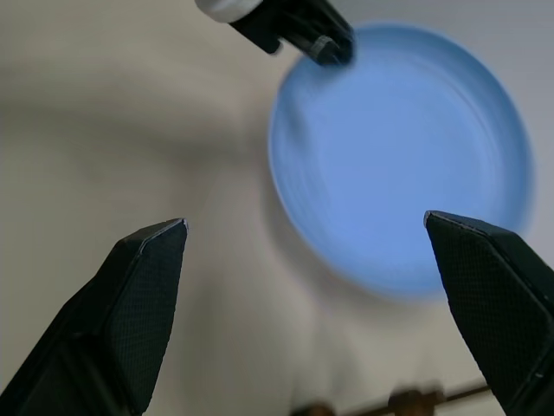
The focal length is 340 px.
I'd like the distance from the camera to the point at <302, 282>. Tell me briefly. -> Roughly 0.280 m.
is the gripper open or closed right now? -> the gripper is open.
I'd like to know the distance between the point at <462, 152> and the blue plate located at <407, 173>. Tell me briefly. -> 0.044 m
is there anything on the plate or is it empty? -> it's empty
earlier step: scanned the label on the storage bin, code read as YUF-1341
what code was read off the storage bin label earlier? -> the code on the storage bin label was YUF-1341.
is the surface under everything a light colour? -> yes, the surface is a light colour.
